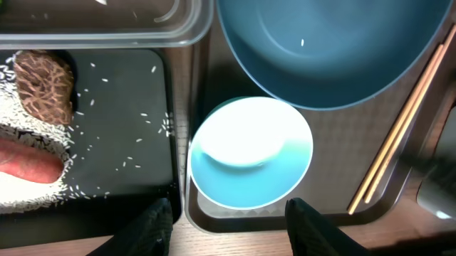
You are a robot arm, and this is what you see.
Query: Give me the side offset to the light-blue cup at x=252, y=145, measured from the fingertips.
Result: 2.7 centimetres to the right, more or less.
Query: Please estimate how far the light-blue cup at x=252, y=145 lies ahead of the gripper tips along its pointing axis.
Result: Roughly 15.7 centimetres.
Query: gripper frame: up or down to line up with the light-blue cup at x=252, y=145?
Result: Go down.
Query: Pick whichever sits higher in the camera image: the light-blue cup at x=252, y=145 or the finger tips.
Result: The light-blue cup at x=252, y=145 is higher in the camera image.
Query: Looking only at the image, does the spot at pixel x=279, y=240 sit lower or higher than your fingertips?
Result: The spot at pixel x=279, y=240 is lower in the image.
